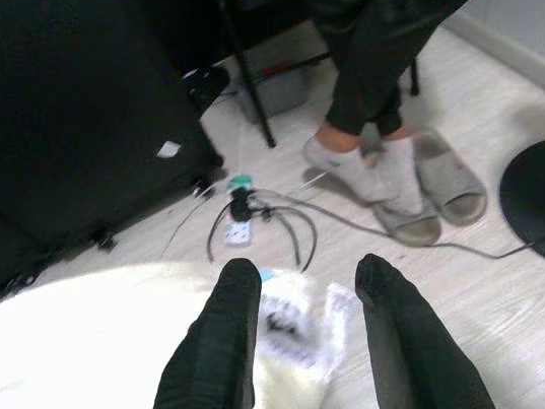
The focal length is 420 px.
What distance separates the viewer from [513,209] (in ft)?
2.622

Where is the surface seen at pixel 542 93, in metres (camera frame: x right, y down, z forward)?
(0.619, -0.254, 0.946)

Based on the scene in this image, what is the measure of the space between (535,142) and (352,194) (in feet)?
1.328

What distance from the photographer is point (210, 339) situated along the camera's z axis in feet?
0.224

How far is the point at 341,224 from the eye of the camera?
887mm

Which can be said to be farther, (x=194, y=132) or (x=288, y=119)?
(x=288, y=119)

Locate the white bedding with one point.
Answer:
(72, 356)

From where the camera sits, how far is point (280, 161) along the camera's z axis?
102.5cm

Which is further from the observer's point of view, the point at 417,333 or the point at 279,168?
the point at 279,168

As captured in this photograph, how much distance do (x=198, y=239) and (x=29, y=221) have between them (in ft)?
1.131

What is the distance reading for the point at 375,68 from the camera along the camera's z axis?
667mm

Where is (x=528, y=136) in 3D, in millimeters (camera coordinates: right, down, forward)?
(557, -148, 898)

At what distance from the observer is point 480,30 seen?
1.032 meters

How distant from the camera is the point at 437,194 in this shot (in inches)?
32.60

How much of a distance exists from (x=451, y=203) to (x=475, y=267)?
0.443 feet

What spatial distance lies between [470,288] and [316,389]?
1.814 feet

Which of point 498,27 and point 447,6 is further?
point 498,27

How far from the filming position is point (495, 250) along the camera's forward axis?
0.775 metres
